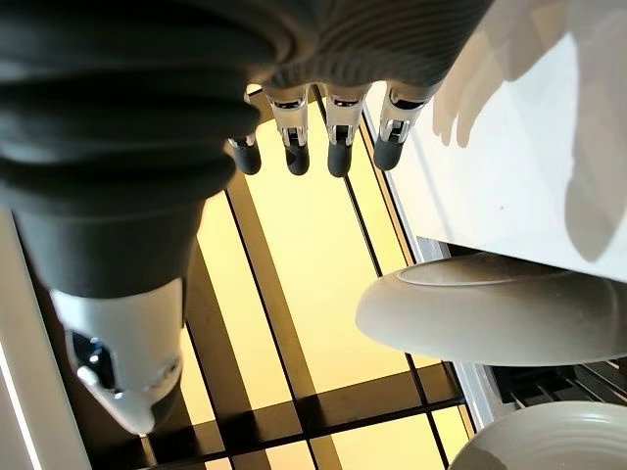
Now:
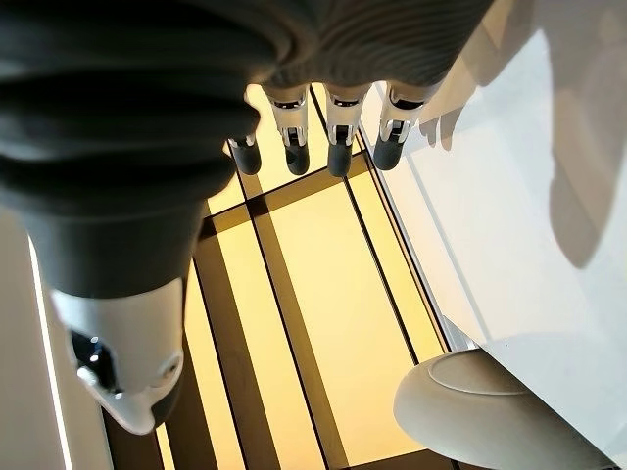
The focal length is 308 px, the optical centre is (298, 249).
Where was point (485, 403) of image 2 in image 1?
[460, 294]
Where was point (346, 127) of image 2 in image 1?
on the gripper
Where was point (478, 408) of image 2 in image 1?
[452, 300]
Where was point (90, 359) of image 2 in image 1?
on the gripper
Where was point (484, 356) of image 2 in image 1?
[457, 259]
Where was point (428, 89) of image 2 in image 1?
on the gripper
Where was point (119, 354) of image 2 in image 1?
on the gripper
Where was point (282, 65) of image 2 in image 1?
on the gripper
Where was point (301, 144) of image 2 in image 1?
on the gripper
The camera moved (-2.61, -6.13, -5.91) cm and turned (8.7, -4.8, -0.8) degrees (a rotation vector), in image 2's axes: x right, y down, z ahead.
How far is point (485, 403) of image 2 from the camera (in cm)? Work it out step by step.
Same point in image 1: (460, 294)
Lens distortion: small
Corrected for the turn = (460, 294) rotated by (-8.7, 4.8, 0.8) degrees = (500, 350)
Shift in y = 350 − 403 = -53 px
Pixels from centre = 350 − 249 = 101 px
Depth = (focal length × move down − pixels from centre × move ahead) ÷ shift = (308 × (-6.13) − 101 × (-5.91)) ÷ (-53) = (-1888.04 − (-596.91)) ÷ (-53) = -1291.13 ÷ (-53) = 24.4 cm
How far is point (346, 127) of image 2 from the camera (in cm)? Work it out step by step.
Same point in image 1: it moves with the camera, so can't triangulate
Depth by eye ≈ 14.9 cm
